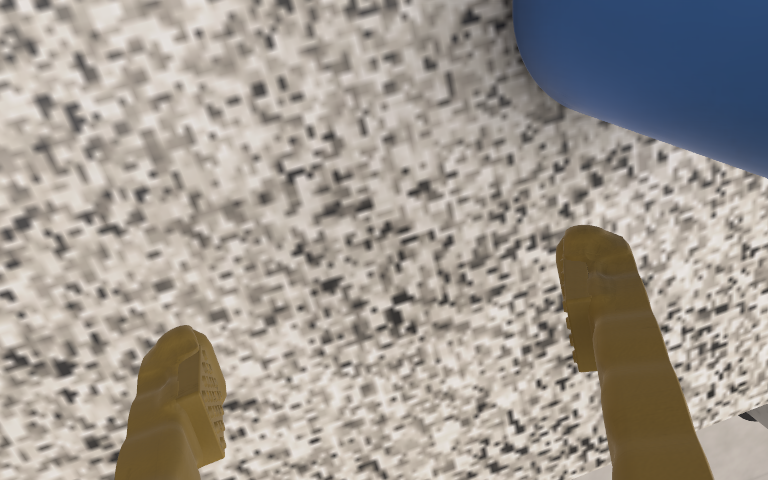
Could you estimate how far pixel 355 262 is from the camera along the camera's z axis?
0.238 metres

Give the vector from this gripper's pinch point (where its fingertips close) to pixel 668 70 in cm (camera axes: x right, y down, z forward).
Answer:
(6.5, -6.1, -3.1)

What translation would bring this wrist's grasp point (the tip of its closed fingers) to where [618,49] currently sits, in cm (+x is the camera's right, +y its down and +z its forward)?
(6.0, -7.1, -1.5)

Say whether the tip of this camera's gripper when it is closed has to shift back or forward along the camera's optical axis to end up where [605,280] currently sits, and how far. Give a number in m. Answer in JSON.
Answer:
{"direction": "back", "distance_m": 0.036}

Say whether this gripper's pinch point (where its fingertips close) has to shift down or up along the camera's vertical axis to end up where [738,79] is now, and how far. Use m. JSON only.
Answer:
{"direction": "up", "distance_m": 0.053}

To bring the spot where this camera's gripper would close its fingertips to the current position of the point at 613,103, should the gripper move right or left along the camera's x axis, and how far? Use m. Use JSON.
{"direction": "right", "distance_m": 0.066}

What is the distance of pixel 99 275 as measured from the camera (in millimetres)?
216

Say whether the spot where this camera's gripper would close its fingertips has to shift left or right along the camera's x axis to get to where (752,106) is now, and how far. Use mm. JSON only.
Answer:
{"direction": "right", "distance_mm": 73}

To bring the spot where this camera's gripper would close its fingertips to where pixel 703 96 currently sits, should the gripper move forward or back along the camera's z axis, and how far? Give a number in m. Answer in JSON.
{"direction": "back", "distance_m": 0.038}

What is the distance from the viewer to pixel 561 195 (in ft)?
0.818

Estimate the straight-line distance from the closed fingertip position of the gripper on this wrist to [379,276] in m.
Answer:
0.071

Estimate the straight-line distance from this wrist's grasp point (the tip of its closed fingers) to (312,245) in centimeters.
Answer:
6.8

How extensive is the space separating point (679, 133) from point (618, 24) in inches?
1.25

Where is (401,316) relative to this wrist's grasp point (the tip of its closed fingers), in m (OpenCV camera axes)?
(0.007, 0.010, 0.081)

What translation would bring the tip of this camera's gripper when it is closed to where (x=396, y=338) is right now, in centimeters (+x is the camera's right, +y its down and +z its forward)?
(0.5, 2.0, 8.4)

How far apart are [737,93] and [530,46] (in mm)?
92

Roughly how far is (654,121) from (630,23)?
0.091 feet

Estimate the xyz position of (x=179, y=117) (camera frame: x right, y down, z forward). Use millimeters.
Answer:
(-68, -41, 203)

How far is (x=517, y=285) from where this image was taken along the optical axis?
0.856 feet

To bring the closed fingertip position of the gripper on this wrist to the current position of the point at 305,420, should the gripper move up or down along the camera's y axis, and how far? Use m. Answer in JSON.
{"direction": "down", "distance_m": 0.056}
